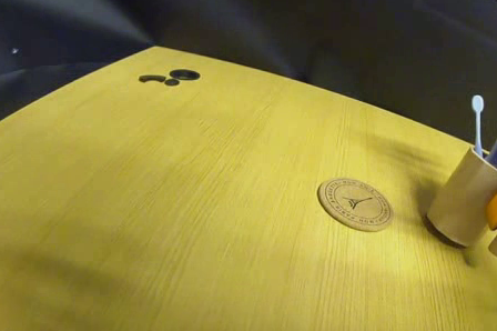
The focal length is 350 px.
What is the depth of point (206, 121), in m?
0.443
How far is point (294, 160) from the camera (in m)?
0.425
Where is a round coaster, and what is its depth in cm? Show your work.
Position in the image: (350, 197)
Edges: (320, 186), (389, 221)
Apparent span = sqrt((389 - 320)^2 + (221 - 186)^2) = 77 px
Physical span: about 8.9 cm
Depth = focal length * physical span / apparent span = 350 * 8.9 / 77 = 40.5 cm
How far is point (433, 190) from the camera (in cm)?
47.3
